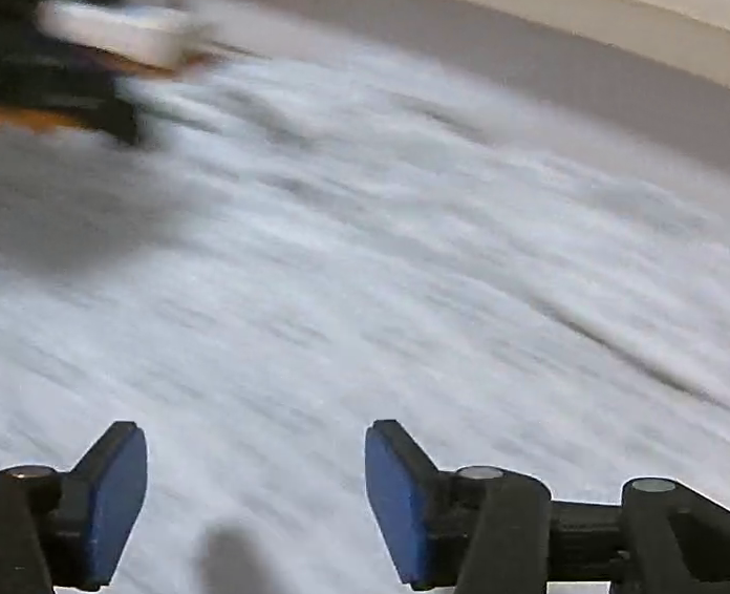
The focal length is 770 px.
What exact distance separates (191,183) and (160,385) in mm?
137

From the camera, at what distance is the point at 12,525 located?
7.9cm

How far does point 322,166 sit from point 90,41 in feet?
0.85

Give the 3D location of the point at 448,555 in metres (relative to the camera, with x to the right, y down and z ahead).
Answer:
(0.012, 0.034, 0.100)

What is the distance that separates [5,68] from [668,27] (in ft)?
0.95

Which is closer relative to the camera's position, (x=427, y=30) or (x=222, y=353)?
(x=222, y=353)

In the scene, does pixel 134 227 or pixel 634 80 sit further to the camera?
pixel 634 80

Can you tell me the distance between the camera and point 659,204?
15.40 inches

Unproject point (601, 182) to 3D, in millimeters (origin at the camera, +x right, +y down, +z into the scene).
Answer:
(125, -58, 401)

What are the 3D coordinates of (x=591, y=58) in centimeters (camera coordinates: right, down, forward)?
(12.3, -12.4, 39.8)

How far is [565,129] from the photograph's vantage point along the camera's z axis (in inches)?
16.72

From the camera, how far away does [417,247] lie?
340mm

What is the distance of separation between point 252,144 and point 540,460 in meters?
0.23

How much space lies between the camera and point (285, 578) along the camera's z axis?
19.9 centimetres

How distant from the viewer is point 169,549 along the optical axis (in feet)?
0.67

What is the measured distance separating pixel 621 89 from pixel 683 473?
22.4 cm

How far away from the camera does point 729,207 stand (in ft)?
1.23

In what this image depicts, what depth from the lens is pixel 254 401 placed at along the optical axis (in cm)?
25.5

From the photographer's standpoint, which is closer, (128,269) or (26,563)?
(26,563)

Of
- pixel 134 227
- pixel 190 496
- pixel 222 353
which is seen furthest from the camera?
pixel 134 227

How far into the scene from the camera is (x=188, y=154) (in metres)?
0.38

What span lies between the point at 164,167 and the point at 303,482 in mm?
205

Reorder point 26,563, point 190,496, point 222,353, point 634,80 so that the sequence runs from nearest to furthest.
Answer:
point 26,563 → point 190,496 → point 222,353 → point 634,80
